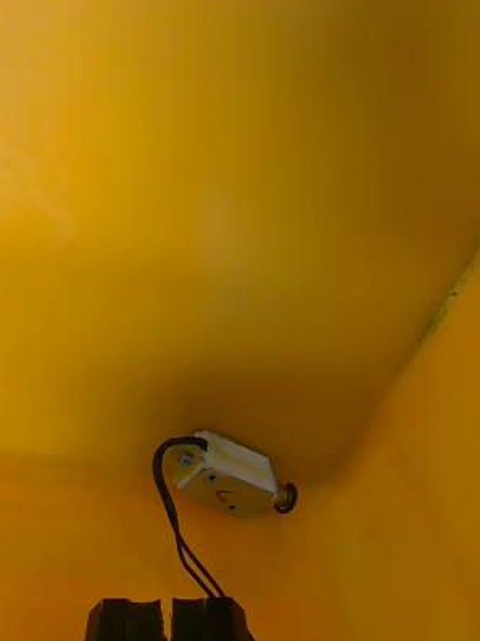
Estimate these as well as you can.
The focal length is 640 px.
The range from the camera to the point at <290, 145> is 9.6 cm.
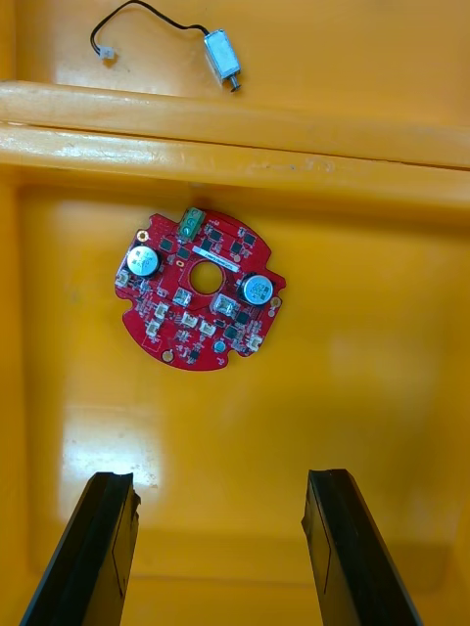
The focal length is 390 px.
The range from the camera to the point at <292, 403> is 24.2 cm.
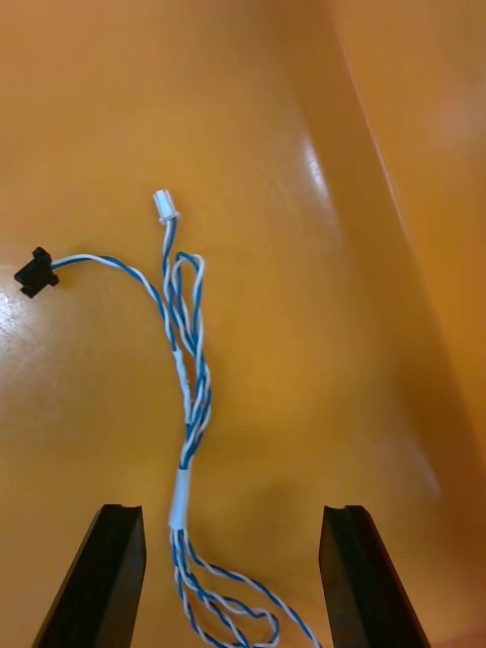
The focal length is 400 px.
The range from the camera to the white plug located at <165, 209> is 11.3 cm.
